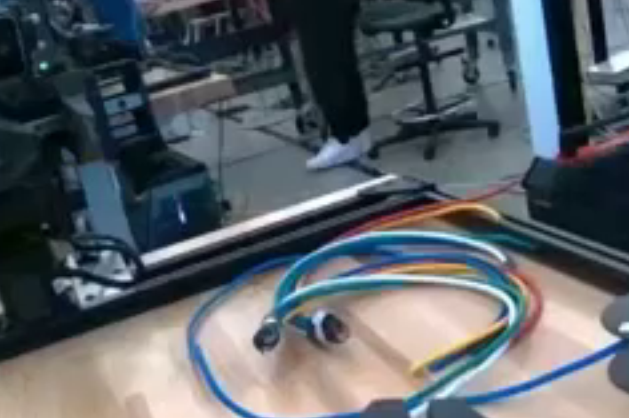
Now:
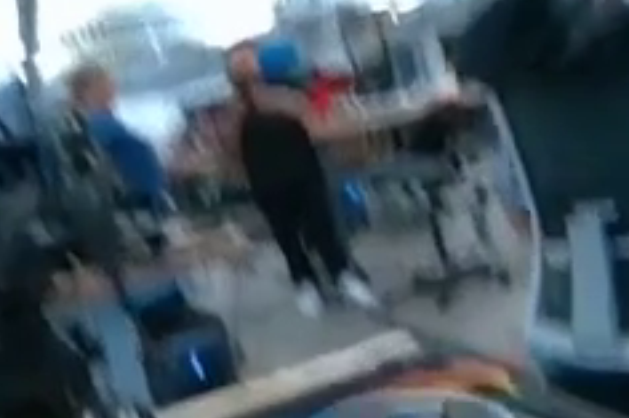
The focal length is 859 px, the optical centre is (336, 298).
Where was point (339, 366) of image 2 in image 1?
[324, 204]
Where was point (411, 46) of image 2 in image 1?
out of view
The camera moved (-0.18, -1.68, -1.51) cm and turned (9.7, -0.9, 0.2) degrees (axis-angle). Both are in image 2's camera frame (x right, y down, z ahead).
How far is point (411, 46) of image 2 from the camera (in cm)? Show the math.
In image 1: out of view, so can't triangulate
Depth by eye: about 518.8 cm
